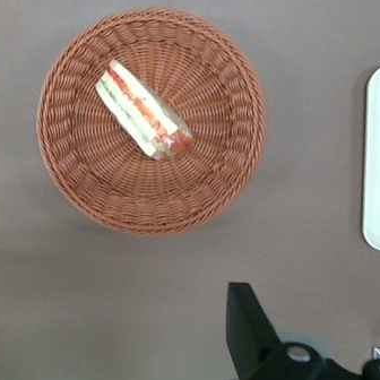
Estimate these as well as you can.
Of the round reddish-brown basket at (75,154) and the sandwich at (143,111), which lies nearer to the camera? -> sandwich
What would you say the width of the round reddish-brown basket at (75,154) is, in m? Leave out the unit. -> 0.290
